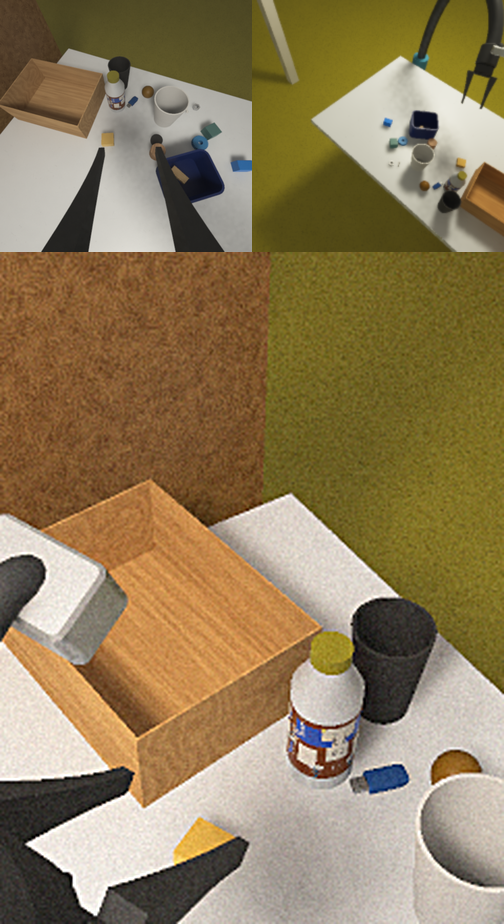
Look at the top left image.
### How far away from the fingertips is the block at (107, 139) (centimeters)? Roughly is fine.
25

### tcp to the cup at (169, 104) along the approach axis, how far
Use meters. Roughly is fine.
0.28

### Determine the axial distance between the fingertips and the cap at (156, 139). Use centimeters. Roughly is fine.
22

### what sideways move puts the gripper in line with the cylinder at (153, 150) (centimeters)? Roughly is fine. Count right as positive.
6

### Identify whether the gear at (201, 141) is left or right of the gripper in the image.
right

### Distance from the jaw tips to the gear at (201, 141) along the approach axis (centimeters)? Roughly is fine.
21

